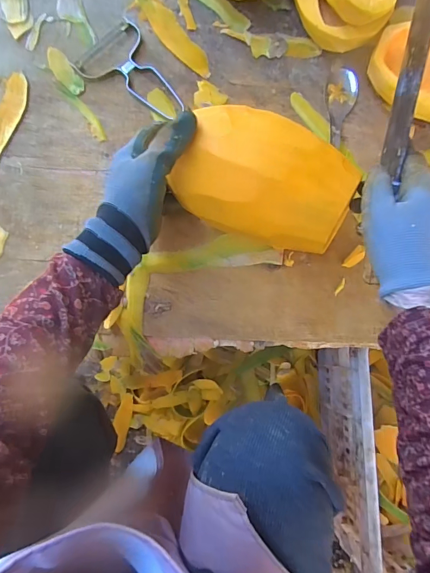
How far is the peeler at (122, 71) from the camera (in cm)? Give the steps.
Opposite edges: (101, 38), (170, 119)
Real size ~ 13.0 cm
Size in the image = sqrt((170 - 101)**2 + (119 - 38)**2) = 106 px
Focal length ~ 390 px
Depth = focal length * real size / size in the image = 390 * 13.0 / 106 = 47.8 cm
